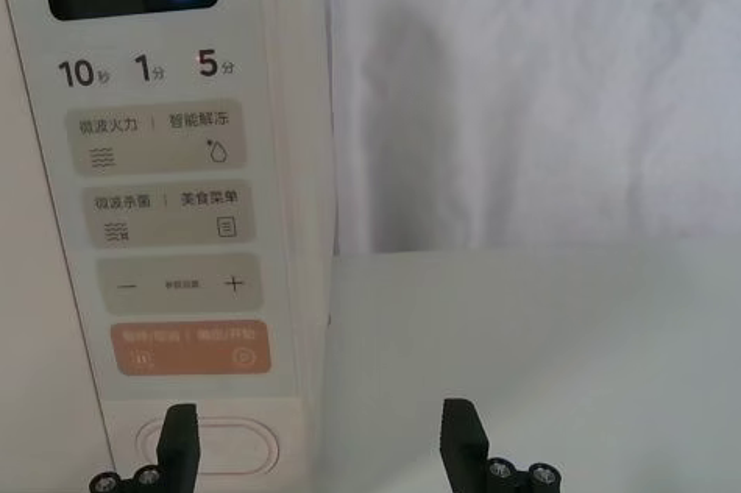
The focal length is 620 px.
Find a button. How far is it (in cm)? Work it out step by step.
Location: (217, 283)
Edge pixels: (102, 288), (260, 281)
Apparent size = √((260 - 102)² + (288 - 281)²) = 158 px
True size ≈ 5.7 cm
Depth = focal length · true size / apparent size = 620 · 5.7 / 158 = 22.4 cm
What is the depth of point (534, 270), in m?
0.447
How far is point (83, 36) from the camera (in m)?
0.189
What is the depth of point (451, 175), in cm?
55.0
